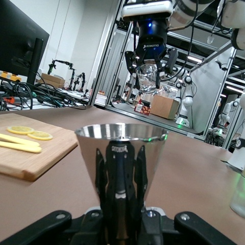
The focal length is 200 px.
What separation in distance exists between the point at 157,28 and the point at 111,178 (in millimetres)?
480

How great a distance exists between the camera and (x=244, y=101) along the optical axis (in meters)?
0.912

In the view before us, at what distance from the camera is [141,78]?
554 millimetres

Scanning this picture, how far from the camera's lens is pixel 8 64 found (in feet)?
3.546

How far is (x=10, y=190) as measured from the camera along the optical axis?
0.971ft

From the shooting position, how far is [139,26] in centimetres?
48.9

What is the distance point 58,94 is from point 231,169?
115.7cm

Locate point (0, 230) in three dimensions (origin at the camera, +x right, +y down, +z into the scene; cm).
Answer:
(-13.3, 11.7, 22.6)

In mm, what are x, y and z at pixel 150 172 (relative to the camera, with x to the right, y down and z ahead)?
(14, 25, 96)

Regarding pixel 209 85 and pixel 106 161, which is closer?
pixel 106 161

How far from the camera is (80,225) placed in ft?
0.353

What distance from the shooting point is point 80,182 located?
0.377 m

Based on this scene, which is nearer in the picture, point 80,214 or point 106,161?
point 106,161

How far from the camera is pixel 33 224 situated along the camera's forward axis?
4.34 inches

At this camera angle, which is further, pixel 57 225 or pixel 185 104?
pixel 185 104

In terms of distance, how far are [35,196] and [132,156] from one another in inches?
10.45

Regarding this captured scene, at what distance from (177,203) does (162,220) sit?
1.038ft
